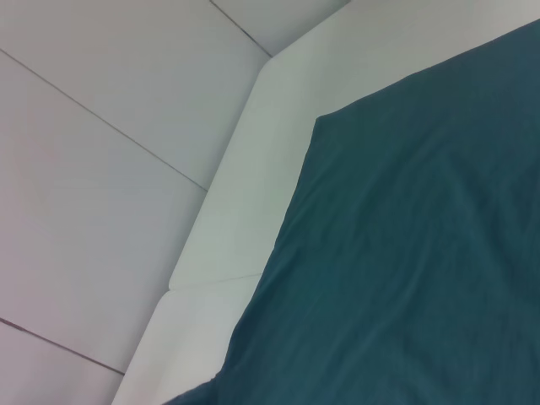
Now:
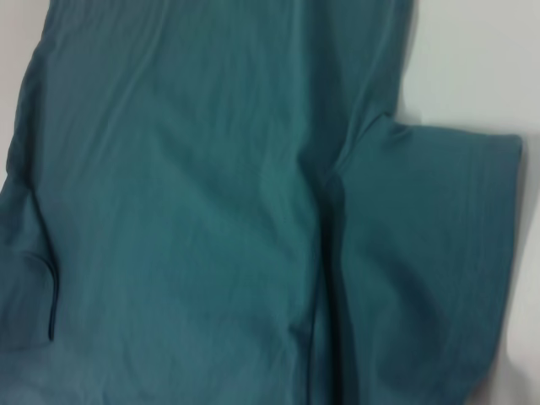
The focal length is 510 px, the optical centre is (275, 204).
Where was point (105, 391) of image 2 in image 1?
out of view
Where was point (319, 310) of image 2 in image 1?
out of view
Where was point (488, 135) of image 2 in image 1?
out of view
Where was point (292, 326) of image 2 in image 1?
out of view
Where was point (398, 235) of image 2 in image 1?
out of view
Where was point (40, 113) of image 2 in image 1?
[265, 316]
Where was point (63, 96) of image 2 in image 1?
[293, 309]
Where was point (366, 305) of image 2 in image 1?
out of view
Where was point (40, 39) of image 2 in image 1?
[271, 240]
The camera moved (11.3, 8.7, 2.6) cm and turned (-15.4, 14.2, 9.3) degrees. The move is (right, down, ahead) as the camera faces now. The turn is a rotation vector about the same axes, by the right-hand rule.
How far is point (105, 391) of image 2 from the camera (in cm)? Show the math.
Match in image 1: out of view, so can't triangulate
Depth by eye ≈ 38.9 cm
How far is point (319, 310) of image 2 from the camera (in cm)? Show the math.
Match in image 1: out of view, so can't triangulate
Depth by eye ≈ 27.3 cm
